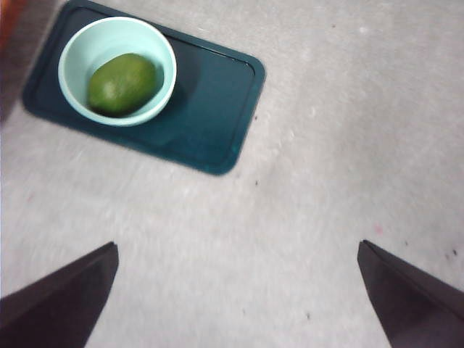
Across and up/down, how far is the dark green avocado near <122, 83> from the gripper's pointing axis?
The in-plane displacement from the gripper axis to the dark green avocado near <122, 83> amounts to 12.3 cm to the left and 3.5 cm up.
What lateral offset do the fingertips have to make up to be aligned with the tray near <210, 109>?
3.4 cm to the left to line up with the tray near <210, 109>.
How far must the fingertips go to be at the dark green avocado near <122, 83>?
Roughly 28.6 cm.
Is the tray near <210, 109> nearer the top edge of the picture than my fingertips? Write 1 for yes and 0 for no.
1.
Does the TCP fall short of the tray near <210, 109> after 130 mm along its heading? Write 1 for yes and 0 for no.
1
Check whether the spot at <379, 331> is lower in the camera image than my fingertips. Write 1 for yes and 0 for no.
1.
